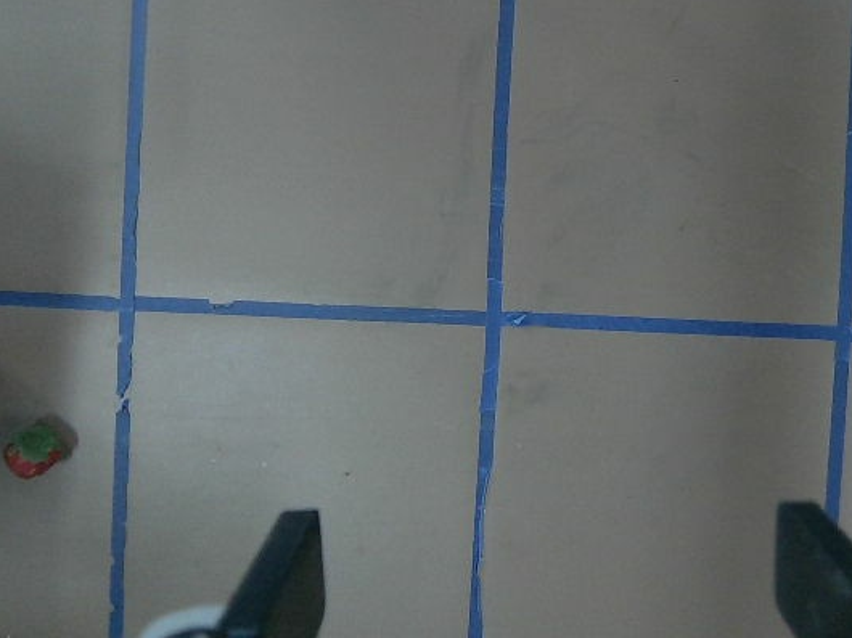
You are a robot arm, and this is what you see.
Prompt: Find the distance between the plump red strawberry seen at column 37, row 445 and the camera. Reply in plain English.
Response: Estimated at 479 mm.

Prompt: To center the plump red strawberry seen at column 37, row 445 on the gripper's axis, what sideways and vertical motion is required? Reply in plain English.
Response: Move the gripper 305 mm left and 98 mm down.

